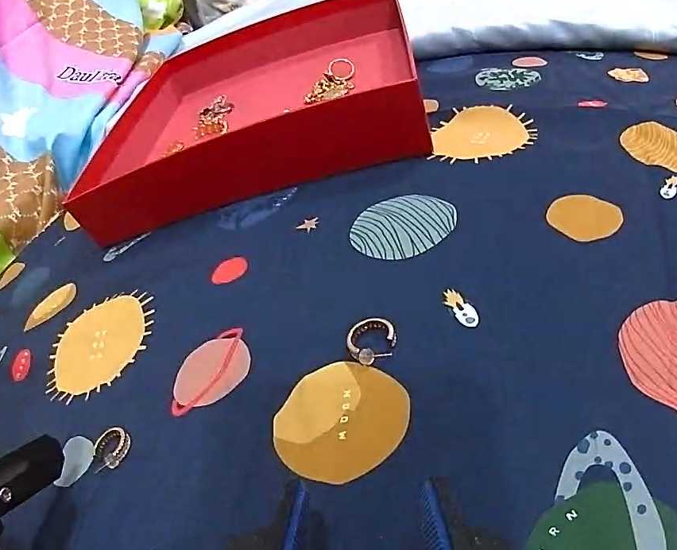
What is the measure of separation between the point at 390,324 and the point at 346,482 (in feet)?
0.20

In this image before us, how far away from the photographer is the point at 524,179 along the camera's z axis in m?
0.23

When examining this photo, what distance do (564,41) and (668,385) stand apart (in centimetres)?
37.8

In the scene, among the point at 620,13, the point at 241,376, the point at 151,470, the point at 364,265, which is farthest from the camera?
the point at 620,13

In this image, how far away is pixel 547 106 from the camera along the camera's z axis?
0.29m

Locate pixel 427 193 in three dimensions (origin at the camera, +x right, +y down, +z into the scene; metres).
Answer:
(0.043, -0.041, 0.239)

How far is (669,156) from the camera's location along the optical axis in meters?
0.22

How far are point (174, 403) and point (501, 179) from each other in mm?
182

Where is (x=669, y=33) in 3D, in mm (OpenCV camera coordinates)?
(295, -245, 344)

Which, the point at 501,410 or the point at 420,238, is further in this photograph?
the point at 420,238

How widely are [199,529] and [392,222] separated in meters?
0.15

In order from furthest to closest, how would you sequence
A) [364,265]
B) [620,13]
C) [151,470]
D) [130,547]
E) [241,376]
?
[620,13], [364,265], [241,376], [151,470], [130,547]

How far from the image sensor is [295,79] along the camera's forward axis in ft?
1.36

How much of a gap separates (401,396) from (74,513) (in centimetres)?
13.3

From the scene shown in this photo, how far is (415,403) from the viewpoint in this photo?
0.15m

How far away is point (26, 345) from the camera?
0.854 feet

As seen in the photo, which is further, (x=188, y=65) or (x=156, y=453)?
(x=188, y=65)

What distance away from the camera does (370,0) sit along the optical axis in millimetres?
415

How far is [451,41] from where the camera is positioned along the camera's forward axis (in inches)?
16.36

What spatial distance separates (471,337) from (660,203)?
0.12 metres

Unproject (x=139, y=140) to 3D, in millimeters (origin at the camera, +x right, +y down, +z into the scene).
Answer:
(-174, -125, 401)

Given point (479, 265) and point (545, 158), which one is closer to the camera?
point (479, 265)

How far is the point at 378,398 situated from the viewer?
15.4 centimetres
